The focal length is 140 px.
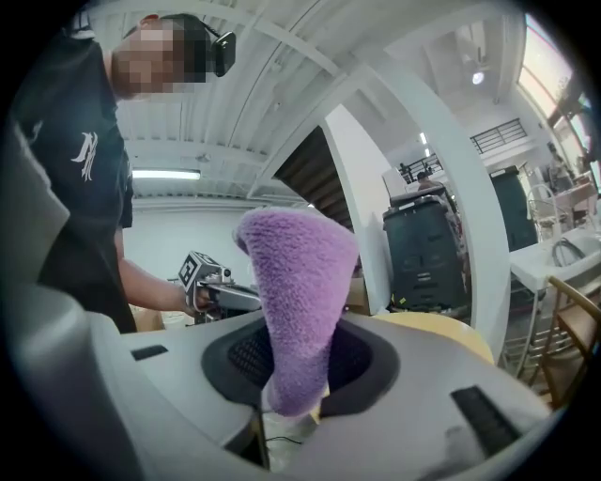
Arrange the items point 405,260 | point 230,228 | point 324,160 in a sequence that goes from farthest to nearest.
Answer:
point 230,228 → point 324,160 → point 405,260

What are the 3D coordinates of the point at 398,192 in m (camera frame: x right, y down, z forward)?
(1.486, -0.684, 1.889)

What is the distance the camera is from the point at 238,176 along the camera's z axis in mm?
2491

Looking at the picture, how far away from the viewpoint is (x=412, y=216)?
95.2 cm

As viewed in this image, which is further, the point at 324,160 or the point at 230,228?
the point at 230,228

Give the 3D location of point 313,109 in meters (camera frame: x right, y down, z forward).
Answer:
(0.120, -1.386, 1.238)

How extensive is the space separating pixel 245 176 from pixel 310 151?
1.340 metres

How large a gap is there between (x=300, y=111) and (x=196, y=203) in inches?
105.31

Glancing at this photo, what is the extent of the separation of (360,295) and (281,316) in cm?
131.1

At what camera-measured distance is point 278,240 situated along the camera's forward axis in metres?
0.068

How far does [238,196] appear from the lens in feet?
10.816

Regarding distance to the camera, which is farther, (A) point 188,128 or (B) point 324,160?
(B) point 324,160

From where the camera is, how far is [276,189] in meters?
3.045

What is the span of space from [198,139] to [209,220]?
1.881m

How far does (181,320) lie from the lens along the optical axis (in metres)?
1.619

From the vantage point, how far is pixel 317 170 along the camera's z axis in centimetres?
232.9

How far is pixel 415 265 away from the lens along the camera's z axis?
0.943 meters
